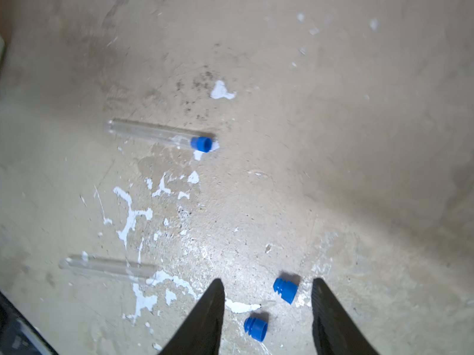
The along-axis distance from the fingertips to the blue stopper at (284, 287) works out to 5.6 cm.
The along-axis distance from the fingertips to the blue plug at (254, 326) works out to 4.4 cm.
The along-axis distance from the fingertips to the test tube at (177, 137) works out to 15.9 cm.
In the gripper's frame, the test tube at (177, 137) sits relative to its pointing line, up or down, at 2.4 cm up.
The off-center distance of the blue plug at (254, 326) from the gripper centerline is 1.2 cm to the left.
